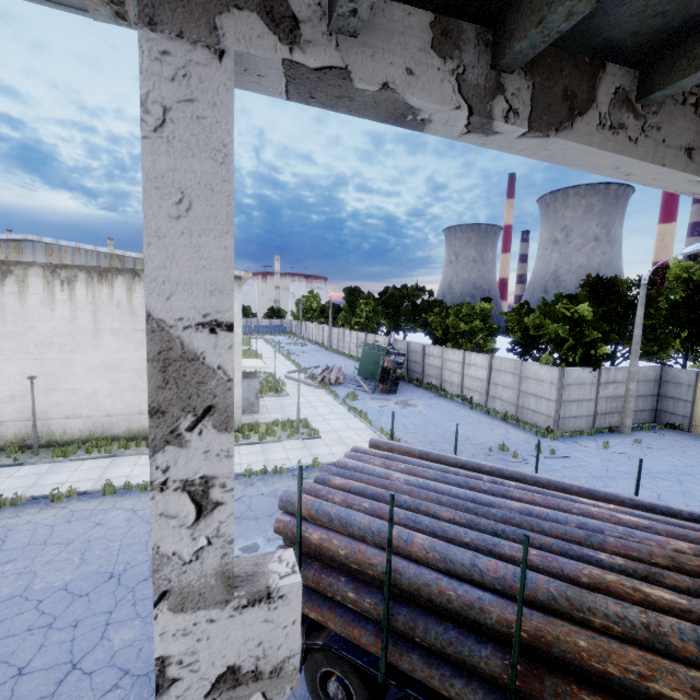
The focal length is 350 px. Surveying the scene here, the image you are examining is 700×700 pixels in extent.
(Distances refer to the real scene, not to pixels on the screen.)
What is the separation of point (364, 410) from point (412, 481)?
1712 cm

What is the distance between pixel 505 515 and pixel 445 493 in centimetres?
98

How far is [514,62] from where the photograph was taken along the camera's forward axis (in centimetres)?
200

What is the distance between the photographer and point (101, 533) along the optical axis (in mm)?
9836

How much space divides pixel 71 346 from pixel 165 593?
17.6 m

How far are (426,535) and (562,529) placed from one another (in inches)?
71.2

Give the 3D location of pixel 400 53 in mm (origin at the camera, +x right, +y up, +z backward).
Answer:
(271, 1581, -1863)

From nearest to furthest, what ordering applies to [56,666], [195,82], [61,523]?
[195,82] → [56,666] → [61,523]

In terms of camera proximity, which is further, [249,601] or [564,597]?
[564,597]

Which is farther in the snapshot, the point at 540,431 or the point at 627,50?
the point at 540,431

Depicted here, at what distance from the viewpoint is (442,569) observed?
14.0 feet

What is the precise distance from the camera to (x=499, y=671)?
383 cm

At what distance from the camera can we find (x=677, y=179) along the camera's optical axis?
113 inches

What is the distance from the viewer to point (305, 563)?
17.2 ft

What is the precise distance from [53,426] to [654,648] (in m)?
20.0

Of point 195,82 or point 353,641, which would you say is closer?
point 195,82

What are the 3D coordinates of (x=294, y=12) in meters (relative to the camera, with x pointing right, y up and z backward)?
(-0.26, 1.61, -1.67)

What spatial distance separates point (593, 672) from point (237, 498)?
10.6 m

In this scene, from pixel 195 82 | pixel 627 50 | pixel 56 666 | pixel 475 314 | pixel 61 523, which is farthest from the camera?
pixel 475 314

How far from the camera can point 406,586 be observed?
4.31 m

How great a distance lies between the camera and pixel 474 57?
79.2 inches

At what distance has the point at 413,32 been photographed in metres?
1.88

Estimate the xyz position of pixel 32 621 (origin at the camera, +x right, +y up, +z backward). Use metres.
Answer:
(-6.40, -5.48, -7.05)
